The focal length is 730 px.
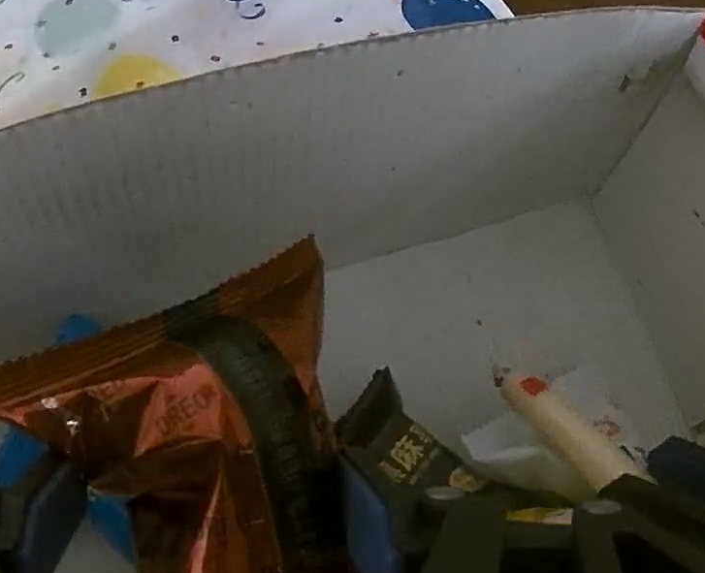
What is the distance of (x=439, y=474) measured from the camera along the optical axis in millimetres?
193

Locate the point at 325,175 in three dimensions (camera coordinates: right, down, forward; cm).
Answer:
(-0.7, -3.0, 19.3)

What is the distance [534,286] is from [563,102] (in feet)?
0.240

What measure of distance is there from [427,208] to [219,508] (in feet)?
0.437

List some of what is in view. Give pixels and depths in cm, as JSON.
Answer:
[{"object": "copper-brown foil snack bag", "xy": [202, 447], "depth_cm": 12.6}, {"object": "white cardboard box", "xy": [192, 175], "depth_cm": 17.1}]

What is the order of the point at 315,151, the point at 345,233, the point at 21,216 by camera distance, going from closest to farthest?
1. the point at 21,216
2. the point at 315,151
3. the point at 345,233

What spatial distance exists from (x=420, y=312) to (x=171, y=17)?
16.0cm

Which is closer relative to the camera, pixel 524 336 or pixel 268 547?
pixel 268 547

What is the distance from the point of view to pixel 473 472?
0.196 m

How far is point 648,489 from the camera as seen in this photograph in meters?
0.146

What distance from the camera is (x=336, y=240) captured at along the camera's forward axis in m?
0.228

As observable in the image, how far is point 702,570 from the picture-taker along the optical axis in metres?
0.078

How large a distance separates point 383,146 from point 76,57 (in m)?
0.153

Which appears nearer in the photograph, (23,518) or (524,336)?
(23,518)

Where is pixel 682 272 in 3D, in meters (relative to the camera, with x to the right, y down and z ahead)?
(0.113, -0.005, 0.228)

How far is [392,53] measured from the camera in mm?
160

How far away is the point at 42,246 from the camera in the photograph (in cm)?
17.0

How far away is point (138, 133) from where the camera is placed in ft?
0.493
